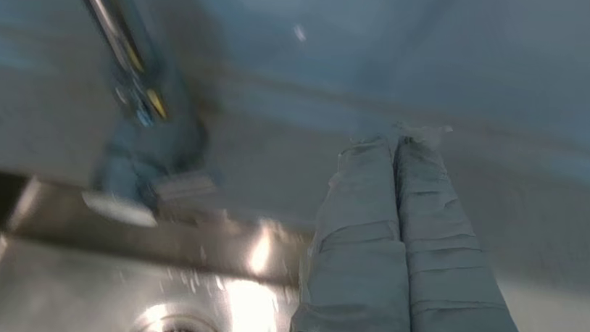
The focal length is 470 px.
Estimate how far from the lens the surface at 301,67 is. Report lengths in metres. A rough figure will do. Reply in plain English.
The surface at 301,67 lies at roughly 0.37 m from the camera.
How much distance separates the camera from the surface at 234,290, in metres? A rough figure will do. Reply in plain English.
In camera coordinates, the surface at 234,290 has a depth of 0.57 m.
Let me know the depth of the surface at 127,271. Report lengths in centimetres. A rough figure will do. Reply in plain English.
Along the camera's viewing axis, the surface at 127,271 is 57 cm out.
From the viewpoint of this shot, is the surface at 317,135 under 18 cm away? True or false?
False.
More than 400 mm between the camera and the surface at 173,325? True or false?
True.
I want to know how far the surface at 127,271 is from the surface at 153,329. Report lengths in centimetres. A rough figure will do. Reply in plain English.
Measured point to point, the surface at 127,271 and the surface at 153,329 are 8 cm apart.
